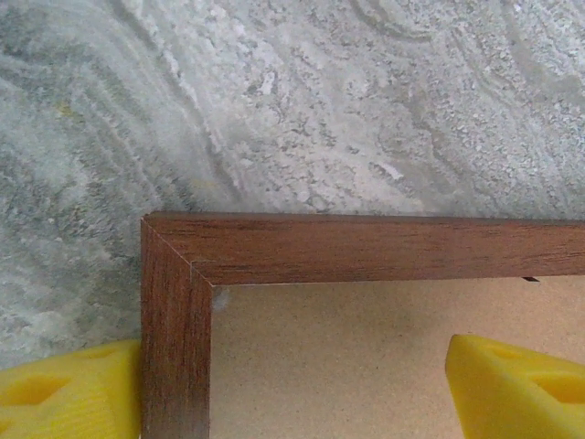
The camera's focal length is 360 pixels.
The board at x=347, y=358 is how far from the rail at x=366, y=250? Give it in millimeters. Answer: Roughly 36 millimeters.
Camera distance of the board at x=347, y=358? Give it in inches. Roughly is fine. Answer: Roughly 4 inches.
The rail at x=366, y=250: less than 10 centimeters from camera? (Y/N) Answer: Y.
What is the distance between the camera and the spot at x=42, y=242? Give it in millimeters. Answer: Roughly 84 millimeters.
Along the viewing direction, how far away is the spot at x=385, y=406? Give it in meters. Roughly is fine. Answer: Roughly 0.11 meters.
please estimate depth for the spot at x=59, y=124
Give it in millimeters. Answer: Roughly 82 millimeters.
